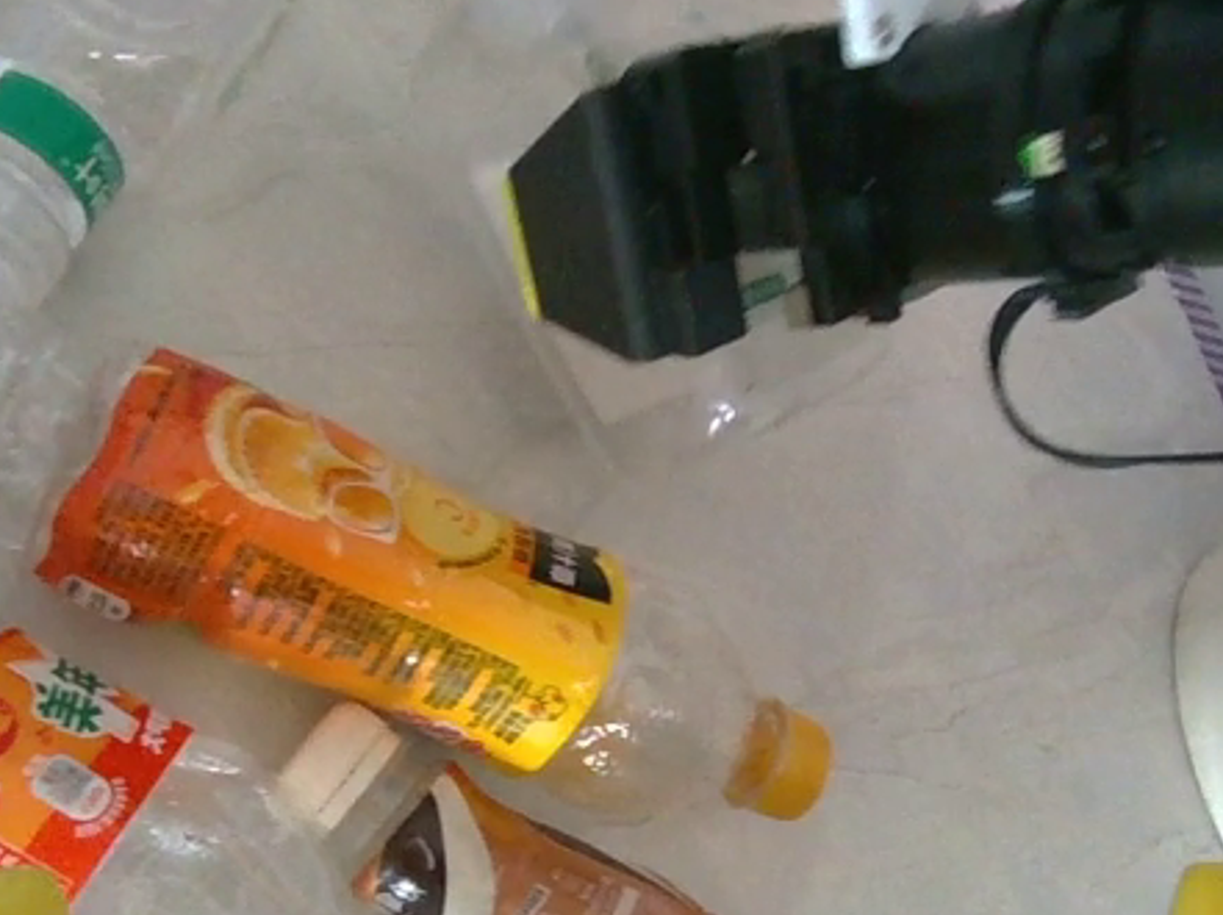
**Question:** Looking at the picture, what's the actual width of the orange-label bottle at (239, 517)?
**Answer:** 0.053 meters

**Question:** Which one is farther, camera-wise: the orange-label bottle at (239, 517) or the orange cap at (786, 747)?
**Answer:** the orange cap

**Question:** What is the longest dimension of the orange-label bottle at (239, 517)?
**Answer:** 0.119 meters

